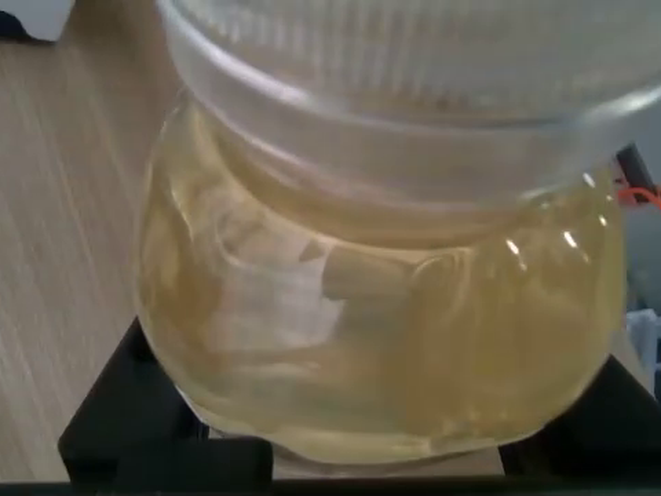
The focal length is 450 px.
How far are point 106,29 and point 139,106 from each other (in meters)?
0.086

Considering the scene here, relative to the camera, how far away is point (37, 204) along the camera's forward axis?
13.45 inches

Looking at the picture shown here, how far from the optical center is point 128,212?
0.402 metres

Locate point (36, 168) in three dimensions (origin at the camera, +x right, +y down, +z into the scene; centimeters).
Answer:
(-24.0, -6.5, 34.8)

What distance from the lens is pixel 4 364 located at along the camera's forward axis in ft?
0.968

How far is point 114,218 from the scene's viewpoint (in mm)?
391

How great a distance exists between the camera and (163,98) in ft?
1.558

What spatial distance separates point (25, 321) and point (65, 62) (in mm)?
242

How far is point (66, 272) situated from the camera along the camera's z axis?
34.5 cm

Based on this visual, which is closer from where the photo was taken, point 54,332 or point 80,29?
point 54,332

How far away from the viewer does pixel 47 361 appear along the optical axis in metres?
0.316

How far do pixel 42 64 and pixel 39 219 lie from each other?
14.9 centimetres

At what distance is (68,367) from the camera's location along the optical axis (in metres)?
0.326

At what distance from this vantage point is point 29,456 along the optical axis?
0.292 m

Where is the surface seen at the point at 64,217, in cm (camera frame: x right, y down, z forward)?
(-22.0, -2.6, 35.5)

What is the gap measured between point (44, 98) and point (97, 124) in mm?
47

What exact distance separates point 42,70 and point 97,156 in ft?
0.282

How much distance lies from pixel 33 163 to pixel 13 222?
0.182 ft

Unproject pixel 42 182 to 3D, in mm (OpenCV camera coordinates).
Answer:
(-235, -54, 349)
